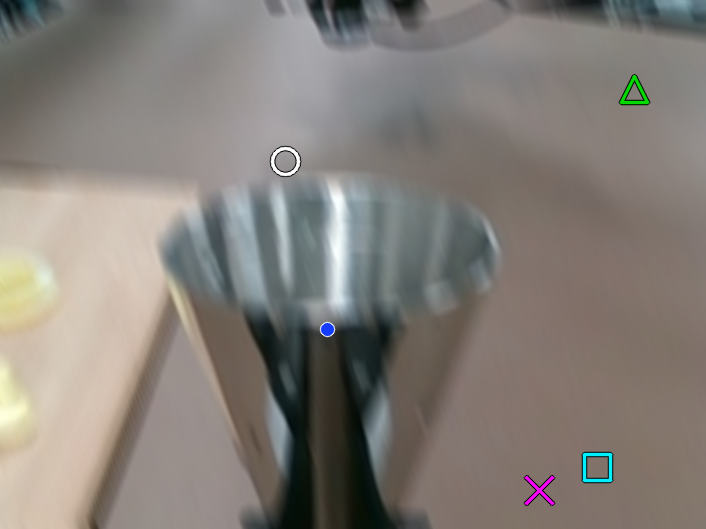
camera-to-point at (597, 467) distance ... 40 cm
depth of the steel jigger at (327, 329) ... 11 cm
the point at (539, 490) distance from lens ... 38 cm
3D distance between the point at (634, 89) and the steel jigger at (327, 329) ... 104 cm
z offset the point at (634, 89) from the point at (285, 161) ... 36 cm
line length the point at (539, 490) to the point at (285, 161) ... 38 cm
